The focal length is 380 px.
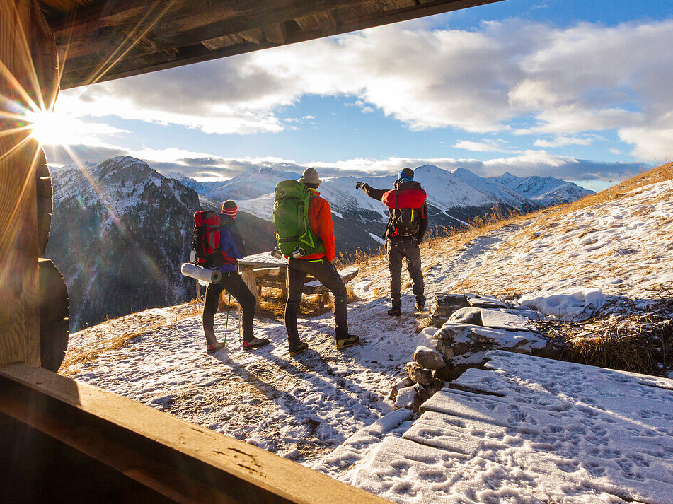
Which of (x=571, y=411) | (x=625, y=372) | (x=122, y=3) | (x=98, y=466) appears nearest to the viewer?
(x=98, y=466)

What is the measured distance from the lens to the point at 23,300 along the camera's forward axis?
1.68 meters

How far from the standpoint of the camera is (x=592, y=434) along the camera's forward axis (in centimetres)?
218

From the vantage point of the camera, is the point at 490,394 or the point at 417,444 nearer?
the point at 417,444

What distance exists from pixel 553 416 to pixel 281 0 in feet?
9.45

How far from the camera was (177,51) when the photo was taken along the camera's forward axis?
2668 mm

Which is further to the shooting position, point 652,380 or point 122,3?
point 652,380

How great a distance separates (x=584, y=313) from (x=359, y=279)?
22.4ft

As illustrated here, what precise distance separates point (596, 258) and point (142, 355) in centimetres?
743

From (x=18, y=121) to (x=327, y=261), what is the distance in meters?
3.82

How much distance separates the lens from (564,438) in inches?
84.6

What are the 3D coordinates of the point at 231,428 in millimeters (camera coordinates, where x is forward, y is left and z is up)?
(3537, 1003, -1688)

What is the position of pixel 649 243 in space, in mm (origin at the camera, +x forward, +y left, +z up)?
(5873, -4652, 122)

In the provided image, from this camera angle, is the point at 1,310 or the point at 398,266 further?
the point at 398,266

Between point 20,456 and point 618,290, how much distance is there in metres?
5.40

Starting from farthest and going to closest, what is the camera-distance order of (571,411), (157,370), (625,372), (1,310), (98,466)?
(157,370) > (625,372) > (571,411) > (1,310) > (98,466)

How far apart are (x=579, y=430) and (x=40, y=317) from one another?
3.05m

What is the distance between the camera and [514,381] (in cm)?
283

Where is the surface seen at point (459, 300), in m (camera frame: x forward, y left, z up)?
(5.27, -1.68, -0.67)

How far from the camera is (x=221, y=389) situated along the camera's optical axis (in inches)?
176

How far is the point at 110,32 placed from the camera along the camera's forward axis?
223cm

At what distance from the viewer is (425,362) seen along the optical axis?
11.9ft

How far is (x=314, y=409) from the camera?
379 cm
